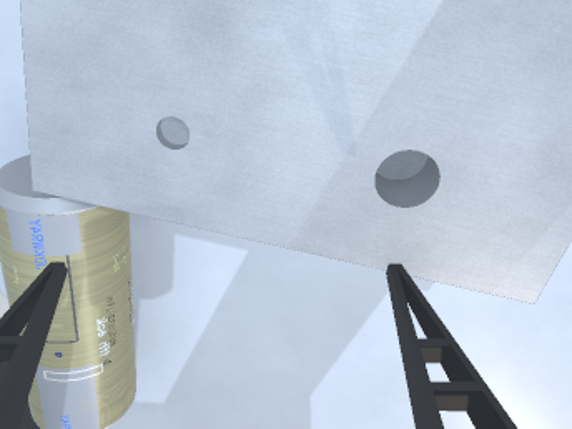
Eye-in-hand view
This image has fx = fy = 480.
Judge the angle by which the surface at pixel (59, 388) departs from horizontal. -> 7 deg
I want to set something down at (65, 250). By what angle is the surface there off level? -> 29 deg
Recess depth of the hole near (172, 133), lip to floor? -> 4 millimeters
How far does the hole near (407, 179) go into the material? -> 21 millimeters
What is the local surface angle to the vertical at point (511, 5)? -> 90 deg
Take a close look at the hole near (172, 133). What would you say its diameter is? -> 11 millimeters
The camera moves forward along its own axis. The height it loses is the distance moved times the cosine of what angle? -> 29 deg
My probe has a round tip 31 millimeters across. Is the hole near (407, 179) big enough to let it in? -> No
